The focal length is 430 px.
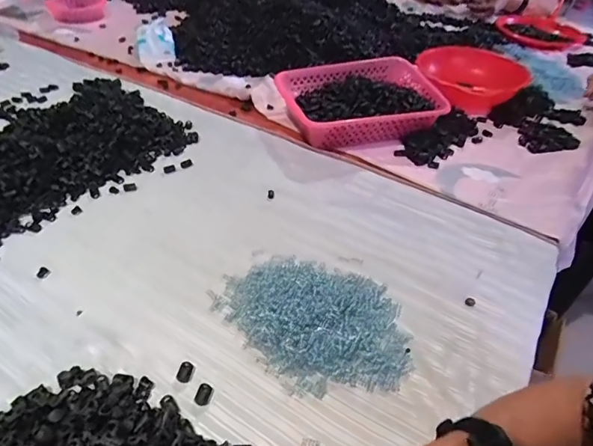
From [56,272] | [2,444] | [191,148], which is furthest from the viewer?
[191,148]

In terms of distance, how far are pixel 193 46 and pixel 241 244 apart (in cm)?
65.3

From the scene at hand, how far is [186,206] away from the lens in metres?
0.671

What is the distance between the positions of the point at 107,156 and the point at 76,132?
91 mm

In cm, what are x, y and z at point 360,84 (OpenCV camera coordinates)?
(12.2, -26.4, 81.0)

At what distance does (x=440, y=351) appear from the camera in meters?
0.498

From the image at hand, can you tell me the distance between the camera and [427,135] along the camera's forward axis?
843 mm

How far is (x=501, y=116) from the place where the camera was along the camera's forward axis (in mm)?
993

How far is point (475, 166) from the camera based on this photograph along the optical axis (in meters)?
0.815

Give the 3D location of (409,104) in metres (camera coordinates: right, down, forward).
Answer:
(0.218, -0.229, 0.822)

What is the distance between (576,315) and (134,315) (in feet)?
4.133

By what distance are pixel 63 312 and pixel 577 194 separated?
86.3 centimetres

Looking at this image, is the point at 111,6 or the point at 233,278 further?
the point at 111,6

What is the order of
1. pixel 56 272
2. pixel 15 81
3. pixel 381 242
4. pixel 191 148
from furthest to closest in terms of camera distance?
pixel 15 81 > pixel 191 148 > pixel 381 242 > pixel 56 272

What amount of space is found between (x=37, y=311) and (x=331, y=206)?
0.430m

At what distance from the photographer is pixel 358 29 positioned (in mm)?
1120

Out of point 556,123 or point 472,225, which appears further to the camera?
point 556,123

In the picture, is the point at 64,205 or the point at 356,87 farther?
the point at 356,87

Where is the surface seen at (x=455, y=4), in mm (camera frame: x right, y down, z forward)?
(611, -840, 1641)

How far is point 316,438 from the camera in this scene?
16.40 inches

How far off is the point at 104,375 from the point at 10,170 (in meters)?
0.375

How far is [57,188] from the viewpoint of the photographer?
655 millimetres

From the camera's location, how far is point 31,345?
0.474 m
